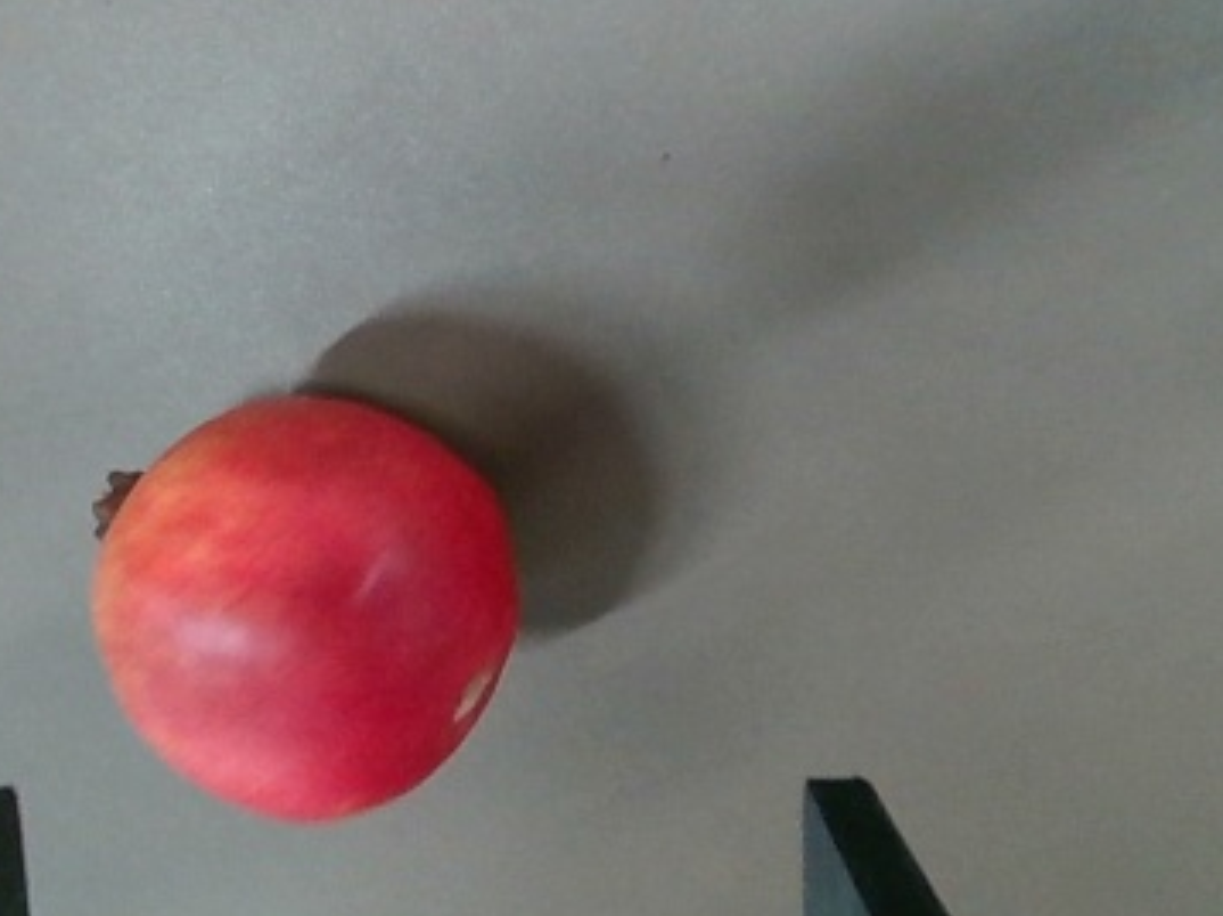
A grasp on the red fruit requires a jaw opening of about 7 cm.
From where the picture was taken, the red fruit is about 22 cm away.
